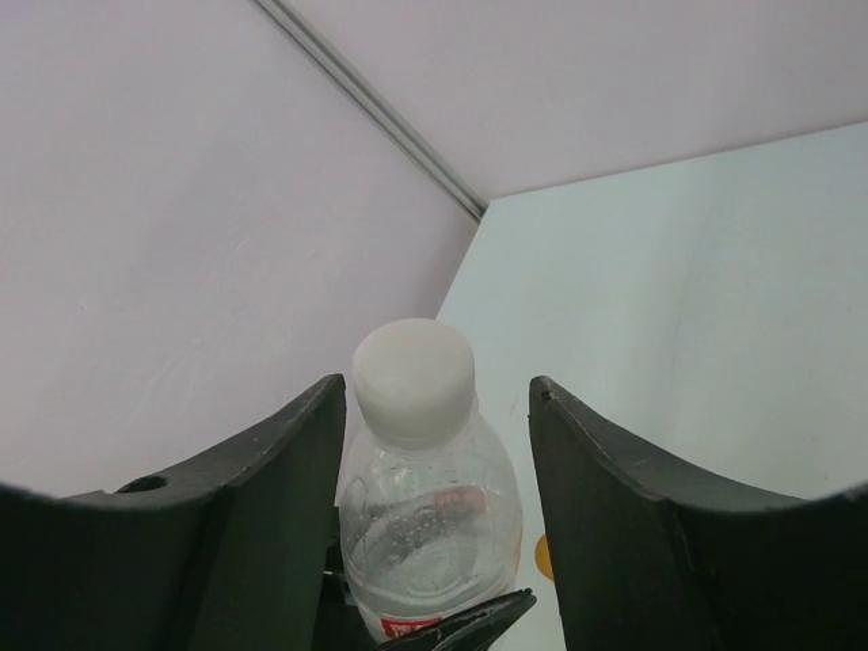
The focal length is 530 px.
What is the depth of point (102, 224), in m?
0.66
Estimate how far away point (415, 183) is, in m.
0.96
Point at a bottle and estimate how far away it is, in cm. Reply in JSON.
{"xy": [429, 502], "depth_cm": 18.3}
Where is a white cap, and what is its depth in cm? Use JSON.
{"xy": [414, 376], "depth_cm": 14.7}
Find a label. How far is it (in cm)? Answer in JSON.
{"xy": [396, 627], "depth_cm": 20.4}
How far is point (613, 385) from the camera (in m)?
0.61
